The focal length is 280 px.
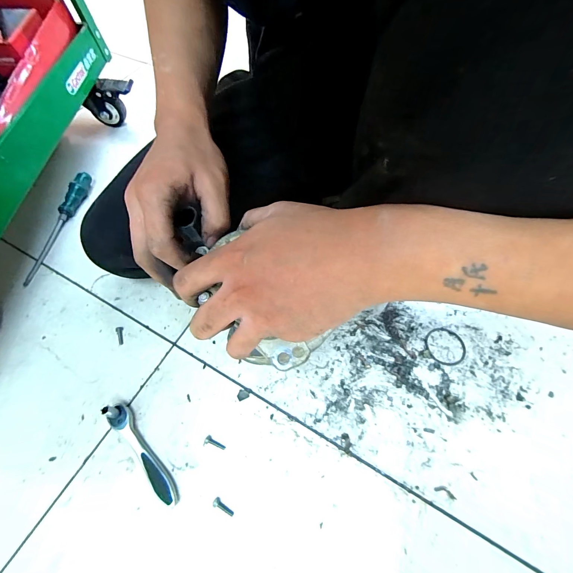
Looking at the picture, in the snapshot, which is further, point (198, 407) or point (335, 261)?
point (198, 407)

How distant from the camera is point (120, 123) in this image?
678mm

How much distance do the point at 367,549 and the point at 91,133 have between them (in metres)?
0.980

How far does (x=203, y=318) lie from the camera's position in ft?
0.583

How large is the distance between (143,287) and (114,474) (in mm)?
269

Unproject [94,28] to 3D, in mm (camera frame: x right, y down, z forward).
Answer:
(-392, -526, 564)

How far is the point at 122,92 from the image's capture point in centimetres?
60.8

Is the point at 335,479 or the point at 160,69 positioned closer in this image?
the point at 160,69

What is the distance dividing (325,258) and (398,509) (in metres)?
0.353

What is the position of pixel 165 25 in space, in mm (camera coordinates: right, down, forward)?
(-110, -237, 252)

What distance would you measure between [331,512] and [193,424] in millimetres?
205

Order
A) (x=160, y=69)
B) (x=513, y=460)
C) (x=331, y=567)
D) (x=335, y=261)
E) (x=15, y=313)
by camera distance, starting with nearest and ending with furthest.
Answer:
(x=335, y=261)
(x=160, y=69)
(x=331, y=567)
(x=513, y=460)
(x=15, y=313)

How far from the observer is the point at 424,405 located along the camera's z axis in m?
0.382

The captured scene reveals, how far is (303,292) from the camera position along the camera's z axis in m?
0.159

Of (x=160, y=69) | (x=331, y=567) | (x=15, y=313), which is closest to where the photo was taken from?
(x=160, y=69)

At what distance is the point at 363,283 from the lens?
0.488 ft

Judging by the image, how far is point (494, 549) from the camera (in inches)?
12.37

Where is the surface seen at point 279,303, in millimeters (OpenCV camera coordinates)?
(-4, 10, 163)

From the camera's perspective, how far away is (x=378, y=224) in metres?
0.143

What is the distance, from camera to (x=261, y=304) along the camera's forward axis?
0.166 meters

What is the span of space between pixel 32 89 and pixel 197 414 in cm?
58.4

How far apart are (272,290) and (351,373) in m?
0.291

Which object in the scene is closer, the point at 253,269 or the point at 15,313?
the point at 253,269
